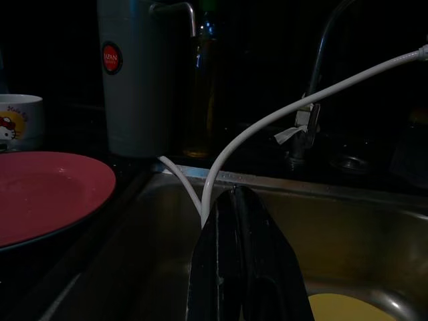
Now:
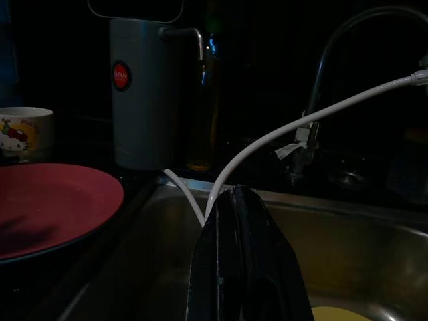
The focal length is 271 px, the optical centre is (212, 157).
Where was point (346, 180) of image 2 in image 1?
[348, 165]
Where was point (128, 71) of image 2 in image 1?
[118, 53]
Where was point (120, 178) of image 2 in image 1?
[114, 165]
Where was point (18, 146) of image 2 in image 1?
[6, 134]
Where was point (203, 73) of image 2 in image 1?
[198, 56]
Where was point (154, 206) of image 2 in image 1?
[150, 194]
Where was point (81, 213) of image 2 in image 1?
[71, 202]
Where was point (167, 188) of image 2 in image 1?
[163, 176]
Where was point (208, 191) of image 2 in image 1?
[205, 178]
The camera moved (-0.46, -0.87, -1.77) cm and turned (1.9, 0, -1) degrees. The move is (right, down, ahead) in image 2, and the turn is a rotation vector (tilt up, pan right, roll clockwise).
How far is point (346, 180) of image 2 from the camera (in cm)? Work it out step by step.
Match in image 1: (348, 165)
Lens distortion: small
Corrected for the turn = (348, 165) rotated by (-1.9, 0, 1) degrees = (348, 176)
Parallax in y = 176 - 180 = -4 px, too small to triangulate
Depth ≈ 51.7 cm
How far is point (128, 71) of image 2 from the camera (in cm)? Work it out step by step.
Match in image 1: (118, 53)
Lens distortion: small
Corrected for the turn = (118, 53) rotated by (-1.9, 0, 1) degrees = (121, 62)
Parallax in y = 62 - 71 = -9 px, too small to triangulate
Depth ≈ 42.2 cm
